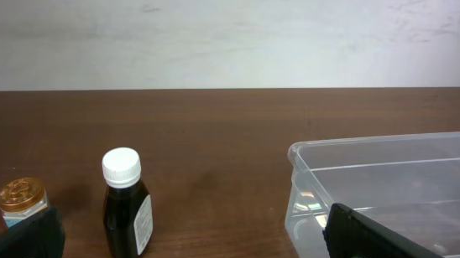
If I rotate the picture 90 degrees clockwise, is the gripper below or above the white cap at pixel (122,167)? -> Below
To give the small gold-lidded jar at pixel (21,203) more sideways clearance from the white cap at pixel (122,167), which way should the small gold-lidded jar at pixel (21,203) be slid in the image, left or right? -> Left
